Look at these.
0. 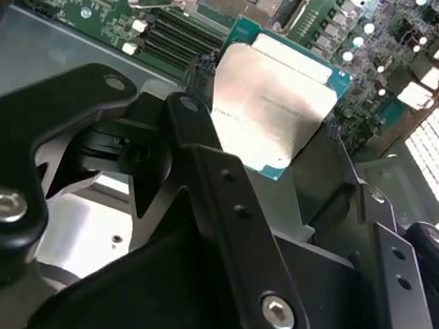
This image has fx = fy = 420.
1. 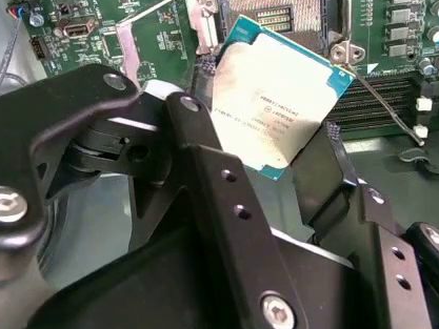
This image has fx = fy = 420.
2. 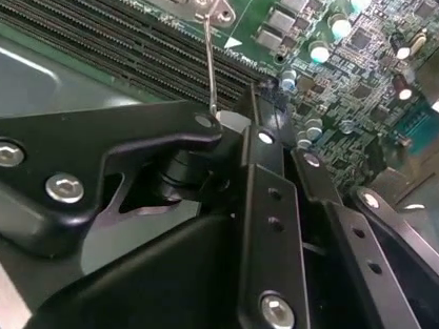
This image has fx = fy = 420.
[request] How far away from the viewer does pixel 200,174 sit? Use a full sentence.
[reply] Relative to the camera, pixel 200,174 sits at a depth of 11.3 cm.
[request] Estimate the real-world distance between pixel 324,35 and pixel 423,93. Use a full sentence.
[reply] Going straight from pixel 324,35 to pixel 423,93 covers 5.1 cm.
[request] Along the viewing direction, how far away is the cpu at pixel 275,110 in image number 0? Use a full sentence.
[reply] In camera coordinates, the cpu at pixel 275,110 in image number 0 has a depth of 15.5 cm.
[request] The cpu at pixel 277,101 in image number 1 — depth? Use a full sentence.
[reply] The cpu at pixel 277,101 in image number 1 lies at roughly 14.8 cm from the camera.
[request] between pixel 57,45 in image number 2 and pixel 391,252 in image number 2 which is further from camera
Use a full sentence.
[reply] From the camera's viewpoint, the farther of pixel 57,45 in image number 2 and pixel 391,252 in image number 2 is pixel 57,45 in image number 2.
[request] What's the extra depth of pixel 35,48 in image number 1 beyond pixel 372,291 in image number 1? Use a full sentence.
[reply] Subtracting the depth of pixel 372,291 in image number 1 from that of pixel 35,48 in image number 1 gives 15.7 cm.
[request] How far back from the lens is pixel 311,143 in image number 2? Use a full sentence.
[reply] The range from the camera to pixel 311,143 in image number 2 is 21.7 cm.
